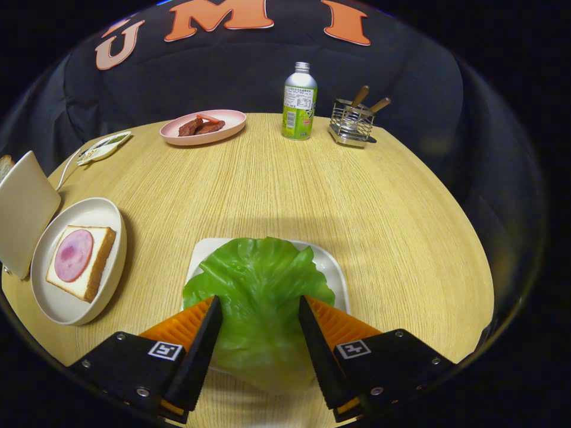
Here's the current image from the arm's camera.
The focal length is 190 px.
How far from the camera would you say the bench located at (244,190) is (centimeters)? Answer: It's about 26.1 cm away.
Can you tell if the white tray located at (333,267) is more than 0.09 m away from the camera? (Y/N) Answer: Y
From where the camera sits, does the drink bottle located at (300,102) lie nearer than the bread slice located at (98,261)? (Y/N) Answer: N
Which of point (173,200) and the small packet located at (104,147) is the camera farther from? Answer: It would be the small packet located at (104,147).
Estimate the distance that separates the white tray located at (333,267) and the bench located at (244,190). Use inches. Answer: Close to 6.5 in.
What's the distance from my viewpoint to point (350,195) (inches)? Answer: Point (350,195) sits about 10.7 in away.
